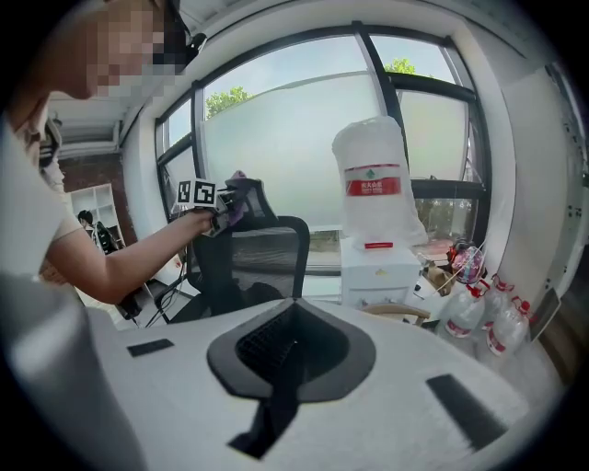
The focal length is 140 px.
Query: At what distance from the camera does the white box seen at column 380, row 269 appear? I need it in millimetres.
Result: 440 mm.
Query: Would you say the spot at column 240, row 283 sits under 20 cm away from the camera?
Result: No.
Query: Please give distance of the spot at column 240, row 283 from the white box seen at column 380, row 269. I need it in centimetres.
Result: 54 cm.
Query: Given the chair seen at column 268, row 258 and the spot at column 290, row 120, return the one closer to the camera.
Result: The chair seen at column 268, row 258.
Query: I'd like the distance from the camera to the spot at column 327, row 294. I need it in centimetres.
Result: 96 cm.
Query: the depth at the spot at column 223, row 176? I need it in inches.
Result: 48 in.
